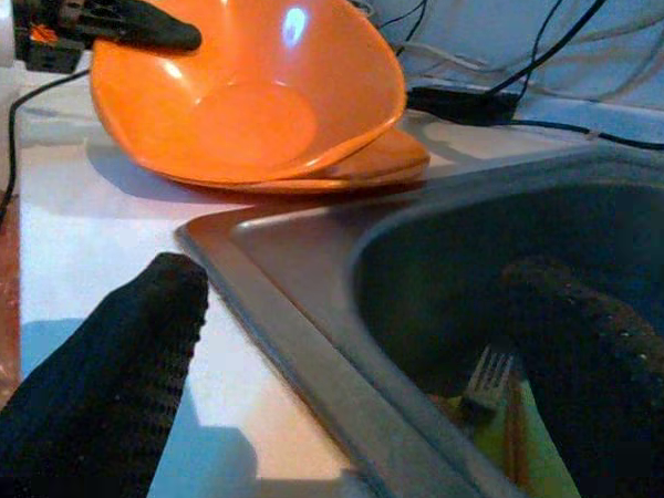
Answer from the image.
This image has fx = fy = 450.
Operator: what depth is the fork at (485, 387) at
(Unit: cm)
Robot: Close to 34.1cm.
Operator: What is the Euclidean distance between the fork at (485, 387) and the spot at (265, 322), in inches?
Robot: Around 9.8in.
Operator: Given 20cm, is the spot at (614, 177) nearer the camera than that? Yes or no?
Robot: No
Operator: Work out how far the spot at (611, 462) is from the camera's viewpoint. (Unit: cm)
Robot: It's 6.9cm away.
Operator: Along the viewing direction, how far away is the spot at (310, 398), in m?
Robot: Close to 0.123m.
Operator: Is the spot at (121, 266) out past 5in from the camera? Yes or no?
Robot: Yes
